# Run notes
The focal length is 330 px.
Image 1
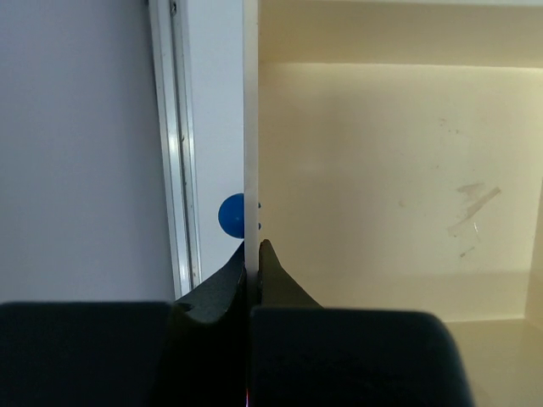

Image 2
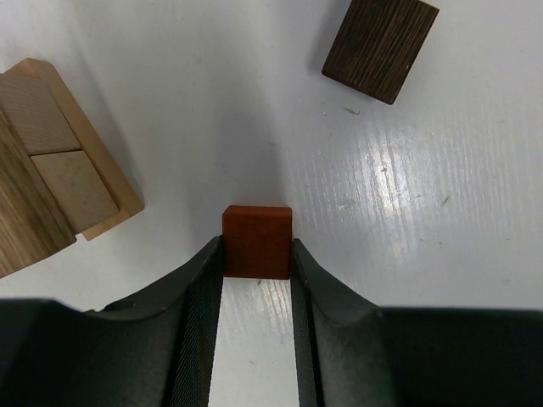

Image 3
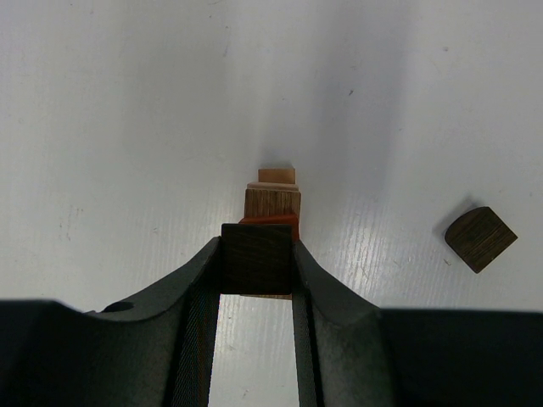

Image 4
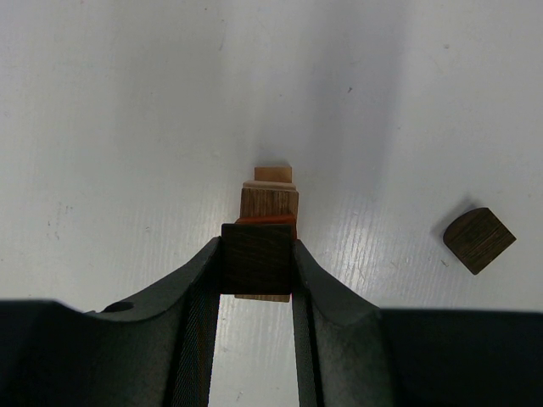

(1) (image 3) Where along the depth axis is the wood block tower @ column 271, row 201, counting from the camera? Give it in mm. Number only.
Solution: 175
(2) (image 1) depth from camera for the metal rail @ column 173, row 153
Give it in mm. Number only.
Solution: 284
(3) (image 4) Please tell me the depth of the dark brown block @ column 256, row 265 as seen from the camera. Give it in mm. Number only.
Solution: 138
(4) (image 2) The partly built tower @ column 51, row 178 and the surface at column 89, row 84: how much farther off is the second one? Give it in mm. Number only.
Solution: 30
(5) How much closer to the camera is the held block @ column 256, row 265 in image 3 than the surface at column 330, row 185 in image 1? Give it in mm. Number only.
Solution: 43
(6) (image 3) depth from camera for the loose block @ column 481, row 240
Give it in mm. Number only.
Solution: 214
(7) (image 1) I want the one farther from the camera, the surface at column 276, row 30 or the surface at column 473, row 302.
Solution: surface at column 473, row 302
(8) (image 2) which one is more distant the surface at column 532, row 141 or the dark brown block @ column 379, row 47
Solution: surface at column 532, row 141
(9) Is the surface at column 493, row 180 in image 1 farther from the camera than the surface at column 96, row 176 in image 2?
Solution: yes
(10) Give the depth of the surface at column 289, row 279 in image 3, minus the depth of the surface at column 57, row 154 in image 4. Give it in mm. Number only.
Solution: -91
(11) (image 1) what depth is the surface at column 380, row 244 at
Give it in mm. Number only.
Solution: 189
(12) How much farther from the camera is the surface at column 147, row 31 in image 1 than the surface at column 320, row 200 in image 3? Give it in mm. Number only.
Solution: 39
